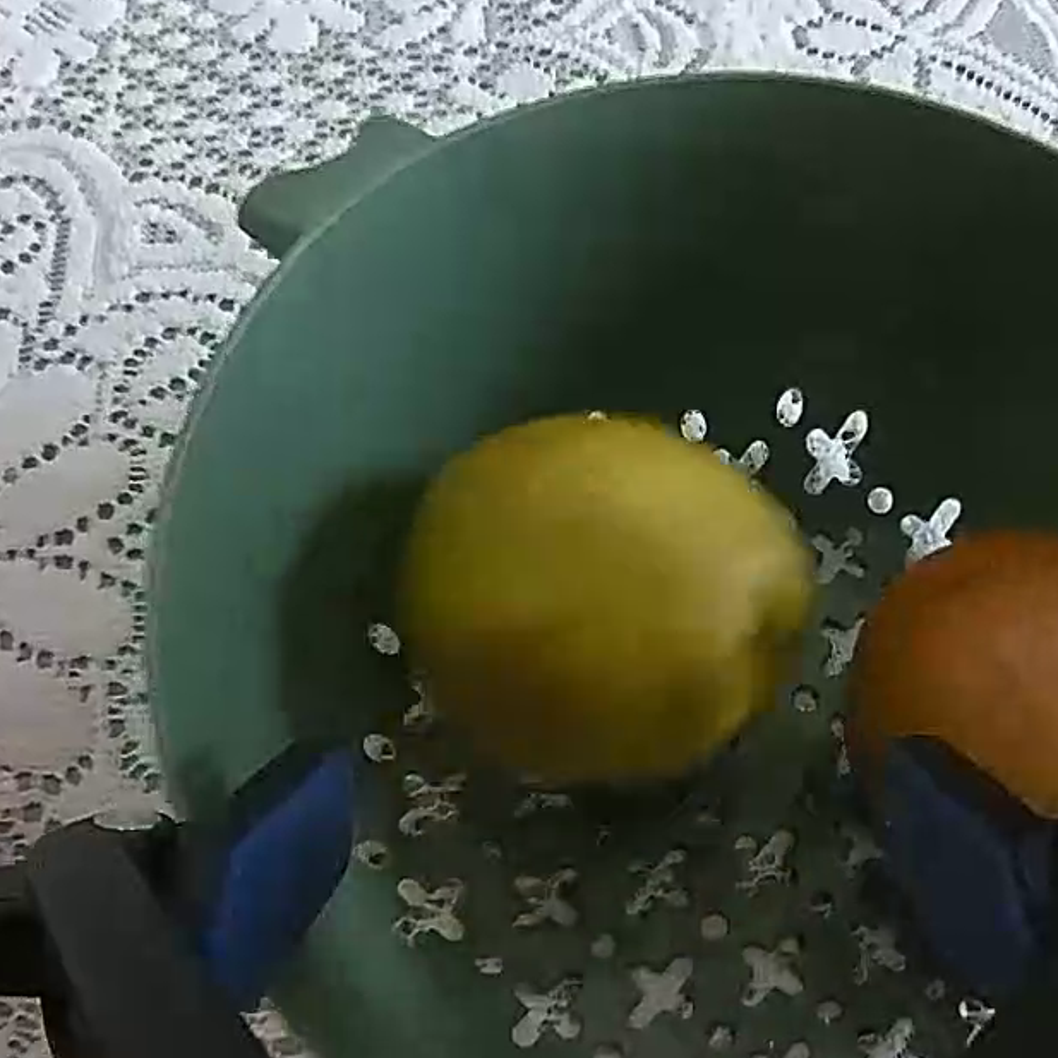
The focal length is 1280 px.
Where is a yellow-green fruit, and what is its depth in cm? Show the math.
Position in the image: (606, 601)
Opposite edges: (401, 590), (808, 612)
Apparent size = sqrt((808 - 401)**2 + (612 - 590)**2) = 408 px
Actual size ~ 6.6 cm
Distance from the camera = focal length * actual size / apparent size = 1280 * 6.6 / 408 = 20.7 cm
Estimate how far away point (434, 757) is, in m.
0.230
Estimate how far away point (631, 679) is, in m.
0.192
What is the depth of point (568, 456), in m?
0.198
